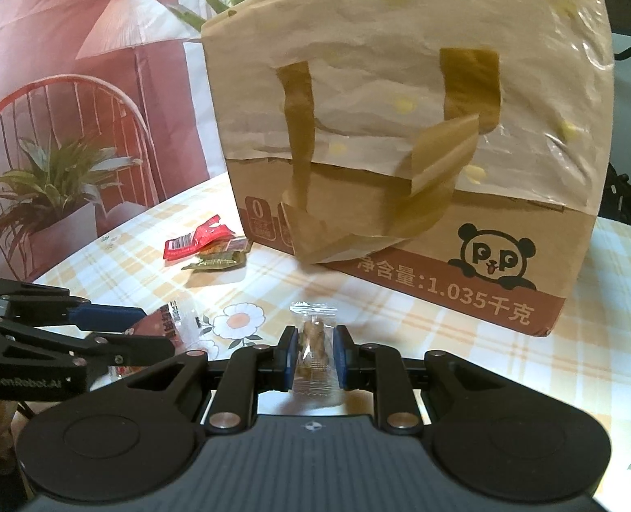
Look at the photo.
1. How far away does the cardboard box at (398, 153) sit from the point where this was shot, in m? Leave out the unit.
0.155
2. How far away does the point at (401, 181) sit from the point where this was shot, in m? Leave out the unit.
0.163
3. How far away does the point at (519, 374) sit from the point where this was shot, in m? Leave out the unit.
0.134
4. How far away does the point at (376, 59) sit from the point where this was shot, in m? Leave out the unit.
0.134
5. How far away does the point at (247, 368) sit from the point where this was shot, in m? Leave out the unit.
0.080
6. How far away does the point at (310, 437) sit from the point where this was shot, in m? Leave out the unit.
0.052
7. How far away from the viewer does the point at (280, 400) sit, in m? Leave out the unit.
0.149
